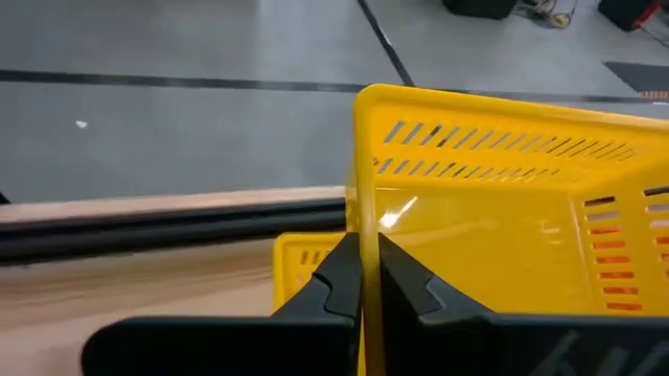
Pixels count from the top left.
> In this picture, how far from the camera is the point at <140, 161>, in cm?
approximately 134 cm
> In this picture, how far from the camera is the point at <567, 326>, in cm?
approximately 4 cm
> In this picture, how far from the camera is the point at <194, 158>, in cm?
approximately 141 cm
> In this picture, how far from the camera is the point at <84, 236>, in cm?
approximately 21 cm
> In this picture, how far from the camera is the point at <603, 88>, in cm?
approximately 255 cm
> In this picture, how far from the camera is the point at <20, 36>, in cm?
approximately 163 cm
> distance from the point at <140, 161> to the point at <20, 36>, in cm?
approximately 102 cm
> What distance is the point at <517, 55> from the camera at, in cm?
approximately 260 cm
